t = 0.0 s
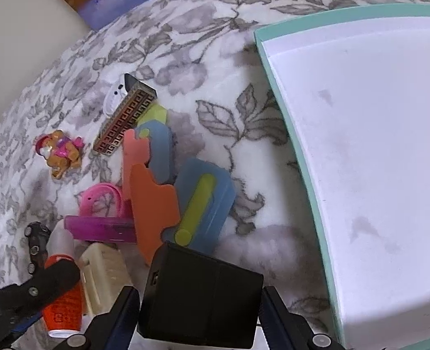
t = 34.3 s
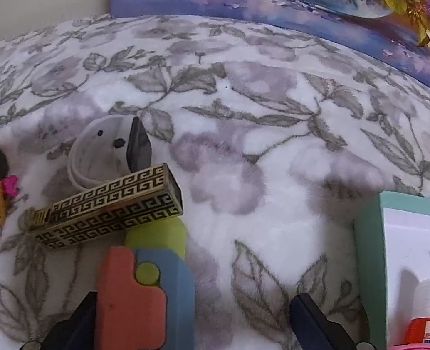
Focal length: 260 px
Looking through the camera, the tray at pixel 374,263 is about 99 mm away.
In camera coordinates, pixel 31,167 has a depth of 150 mm.
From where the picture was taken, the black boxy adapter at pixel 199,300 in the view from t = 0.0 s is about 88 mm away.
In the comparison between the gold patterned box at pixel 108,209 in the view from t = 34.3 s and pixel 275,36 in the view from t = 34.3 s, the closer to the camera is the gold patterned box at pixel 108,209 in the view from t = 34.3 s.
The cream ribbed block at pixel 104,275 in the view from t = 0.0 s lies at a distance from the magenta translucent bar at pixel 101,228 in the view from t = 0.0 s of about 39 mm.
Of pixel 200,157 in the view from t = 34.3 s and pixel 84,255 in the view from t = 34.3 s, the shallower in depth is pixel 84,255 in the view from t = 34.3 s.
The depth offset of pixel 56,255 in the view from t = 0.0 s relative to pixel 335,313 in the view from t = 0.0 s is 50 mm.
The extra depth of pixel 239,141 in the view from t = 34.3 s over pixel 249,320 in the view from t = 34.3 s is 61 mm.
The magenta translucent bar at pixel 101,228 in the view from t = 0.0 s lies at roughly 172 mm from the camera.
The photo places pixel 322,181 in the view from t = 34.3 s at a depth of 150 mm.
